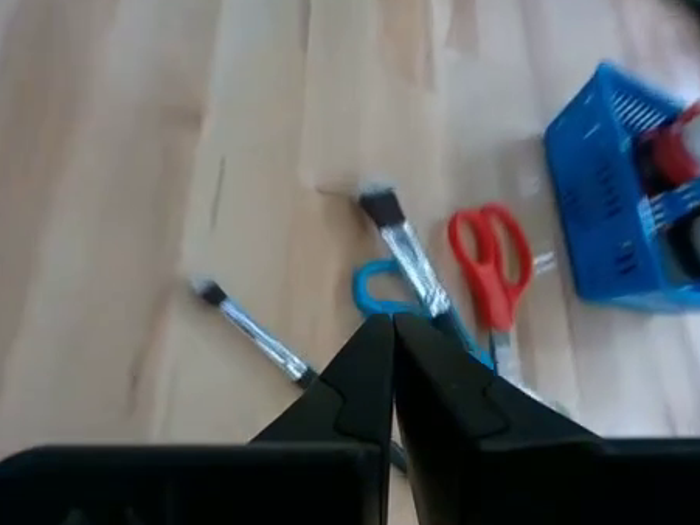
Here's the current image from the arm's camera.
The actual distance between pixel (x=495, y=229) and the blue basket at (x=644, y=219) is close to 3in.
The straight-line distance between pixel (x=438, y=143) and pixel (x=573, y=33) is 10in.
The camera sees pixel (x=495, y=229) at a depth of 11in.
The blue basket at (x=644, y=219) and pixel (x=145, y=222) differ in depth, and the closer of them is pixel (x=145, y=222).
